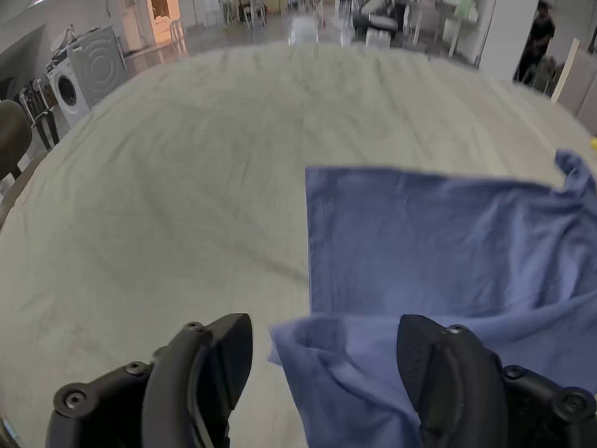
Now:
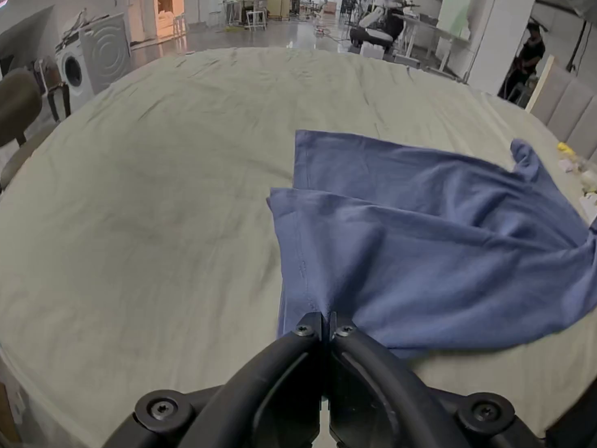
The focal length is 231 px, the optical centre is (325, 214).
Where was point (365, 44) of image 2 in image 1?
[370, 32]
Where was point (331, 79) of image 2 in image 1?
[344, 81]
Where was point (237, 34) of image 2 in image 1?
[236, 33]
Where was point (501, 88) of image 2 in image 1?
[515, 72]
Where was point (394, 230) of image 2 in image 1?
hidden
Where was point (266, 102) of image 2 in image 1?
[261, 125]
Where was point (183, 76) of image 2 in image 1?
[164, 92]
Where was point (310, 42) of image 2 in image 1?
[312, 35]
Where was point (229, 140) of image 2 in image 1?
[211, 198]
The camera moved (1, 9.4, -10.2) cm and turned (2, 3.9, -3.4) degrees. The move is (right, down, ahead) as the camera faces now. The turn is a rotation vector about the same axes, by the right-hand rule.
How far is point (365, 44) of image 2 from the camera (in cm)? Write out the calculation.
Match in image 1: (370, 32)
Lens distortion: too large to triangulate
Depth ≈ 270.3 cm
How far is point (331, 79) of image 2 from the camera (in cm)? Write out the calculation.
Match in image 1: (344, 81)
Lens distortion: too large to triangulate
Depth ≈ 53.2 cm
